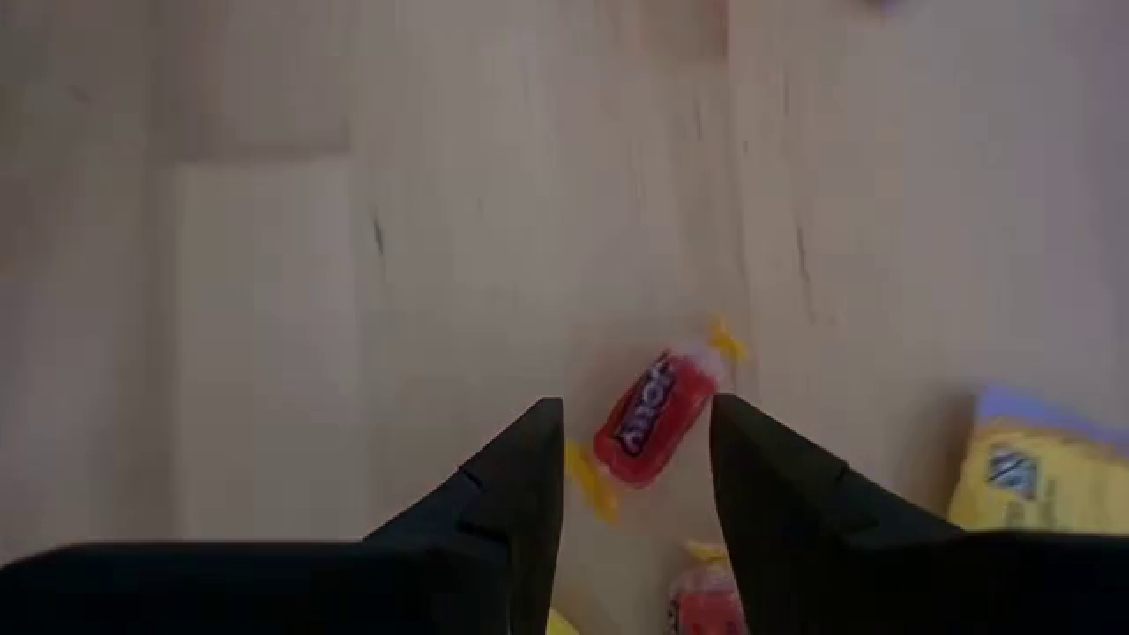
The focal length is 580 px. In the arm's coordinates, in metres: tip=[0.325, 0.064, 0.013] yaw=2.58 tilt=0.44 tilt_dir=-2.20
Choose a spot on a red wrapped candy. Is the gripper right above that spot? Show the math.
Red wrapped candy: pixel (651, 420)
Going straight down, the gripper lands at: (614, 411)
Offset right in the image ~ 0.008 m
Offset up in the image ~ -0.002 m
Image right, in the arm's axes = (cos(yaw), sin(yaw)) = (cos(2.58), sin(2.58)) = (-0.846, 0.533)
Image up, in the arm's axes = (-sin(yaw), cos(yaw)) = (-0.533, -0.846)
Move = offset right * image right + offset up * image up = 0.008 * (-0.846, 0.533) + (-0.002) * (-0.533, -0.846) = (-0.006, 0.006) m
Target = tip + move = (0.325, 0.064) + (-0.006, 0.006) = (0.319, 0.070) m
Distance to move = sqrt((-0.006)**2 + 0.006**2) = 0.008 m
Lined up (within 0.02 m)? 0.008 < 0.02, so yes
